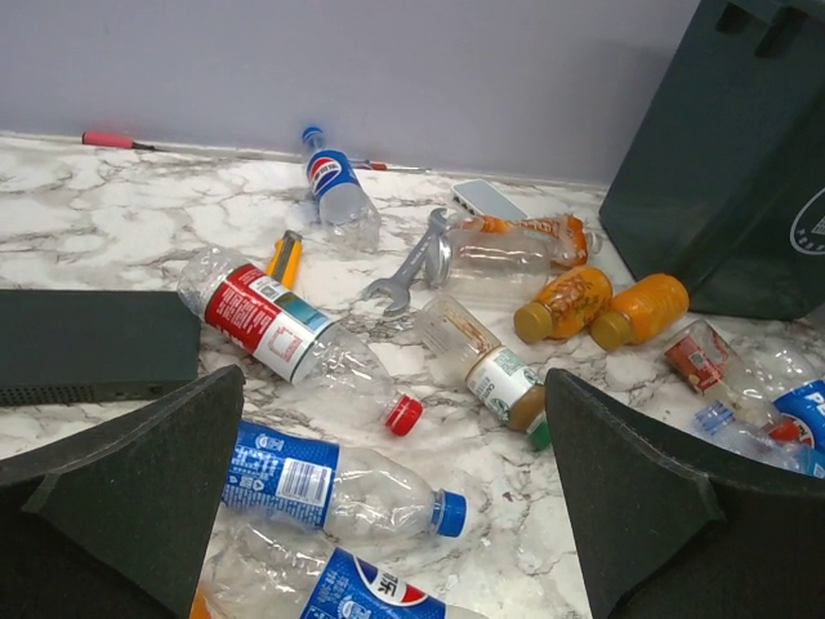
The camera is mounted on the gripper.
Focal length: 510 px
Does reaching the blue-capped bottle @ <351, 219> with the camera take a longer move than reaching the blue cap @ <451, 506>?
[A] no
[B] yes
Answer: B
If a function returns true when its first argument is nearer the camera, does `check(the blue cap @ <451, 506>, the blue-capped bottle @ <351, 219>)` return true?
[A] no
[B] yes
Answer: B
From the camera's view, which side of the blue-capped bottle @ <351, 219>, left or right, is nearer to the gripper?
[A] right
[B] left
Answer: A
